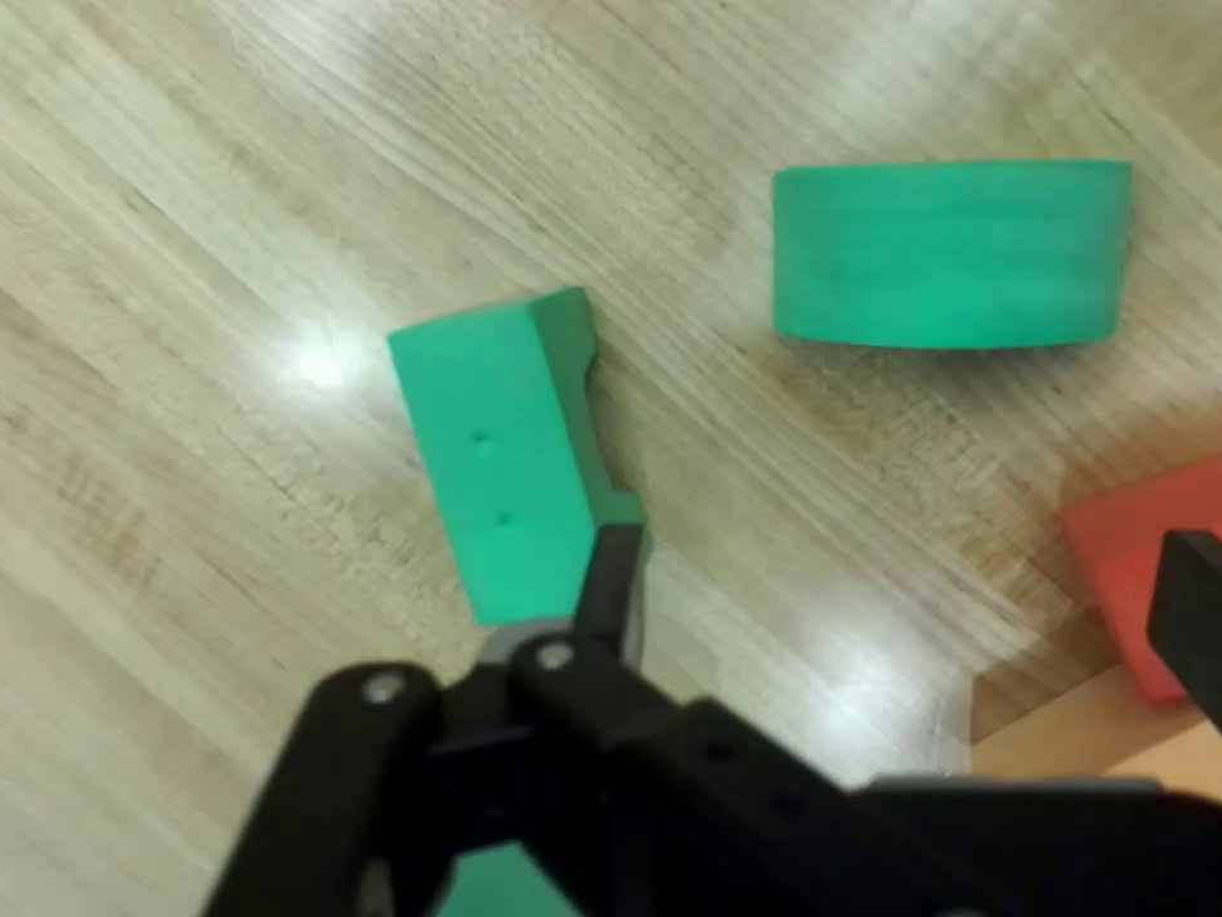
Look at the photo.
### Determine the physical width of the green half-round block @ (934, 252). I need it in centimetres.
The true width of the green half-round block @ (934, 252) is 3.6 centimetres.

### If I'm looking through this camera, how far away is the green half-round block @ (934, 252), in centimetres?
Seen from the camera, the green half-round block @ (934, 252) lies at a depth of 18.6 centimetres.

